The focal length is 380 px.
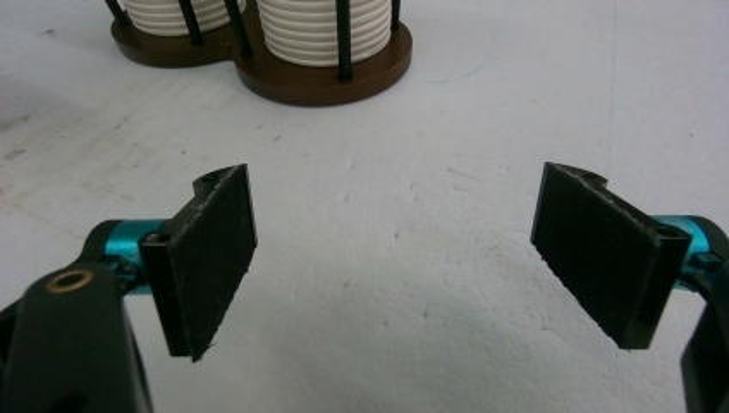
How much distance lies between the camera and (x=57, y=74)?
23.0 centimetres

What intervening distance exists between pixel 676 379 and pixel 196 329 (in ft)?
0.42

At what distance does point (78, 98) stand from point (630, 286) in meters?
0.27

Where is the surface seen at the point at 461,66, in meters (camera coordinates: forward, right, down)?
(0.222, 0.058, -0.083)

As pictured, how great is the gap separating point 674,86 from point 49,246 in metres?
0.31

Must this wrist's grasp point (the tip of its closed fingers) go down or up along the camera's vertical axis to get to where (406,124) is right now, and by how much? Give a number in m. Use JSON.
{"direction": "up", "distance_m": 0.047}

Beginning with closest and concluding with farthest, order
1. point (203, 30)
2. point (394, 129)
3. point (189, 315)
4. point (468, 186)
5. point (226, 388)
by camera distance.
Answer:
point (189, 315)
point (226, 388)
point (468, 186)
point (394, 129)
point (203, 30)

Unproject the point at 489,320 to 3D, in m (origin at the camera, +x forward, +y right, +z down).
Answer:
(0.120, 0.040, 0.037)

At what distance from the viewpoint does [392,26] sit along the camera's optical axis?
0.23m

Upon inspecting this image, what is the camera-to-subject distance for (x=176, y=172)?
6.65 inches

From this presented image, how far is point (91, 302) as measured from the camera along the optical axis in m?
0.06

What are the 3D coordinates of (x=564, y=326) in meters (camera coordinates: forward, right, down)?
(0.118, 0.064, 0.038)

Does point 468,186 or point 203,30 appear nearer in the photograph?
point 468,186

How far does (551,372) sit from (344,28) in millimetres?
163

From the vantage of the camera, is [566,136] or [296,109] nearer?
[566,136]

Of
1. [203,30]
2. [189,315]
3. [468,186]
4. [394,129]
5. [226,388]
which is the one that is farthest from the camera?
[203,30]

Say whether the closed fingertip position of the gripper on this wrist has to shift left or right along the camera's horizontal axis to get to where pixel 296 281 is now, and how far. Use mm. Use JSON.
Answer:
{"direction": "left", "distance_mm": 32}

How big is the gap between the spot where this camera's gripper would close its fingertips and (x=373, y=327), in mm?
34

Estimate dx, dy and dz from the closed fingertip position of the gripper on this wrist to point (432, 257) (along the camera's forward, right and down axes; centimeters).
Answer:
(2.3, 1.6, 1.2)

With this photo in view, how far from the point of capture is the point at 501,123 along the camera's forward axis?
18.6cm

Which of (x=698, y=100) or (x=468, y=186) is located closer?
(x=468, y=186)

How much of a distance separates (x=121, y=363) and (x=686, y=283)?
0.10 m

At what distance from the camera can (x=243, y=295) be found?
128 millimetres

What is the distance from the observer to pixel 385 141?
0.18 meters

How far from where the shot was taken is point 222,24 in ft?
0.78

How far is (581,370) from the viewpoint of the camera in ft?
0.36

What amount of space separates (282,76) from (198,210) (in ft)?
0.47
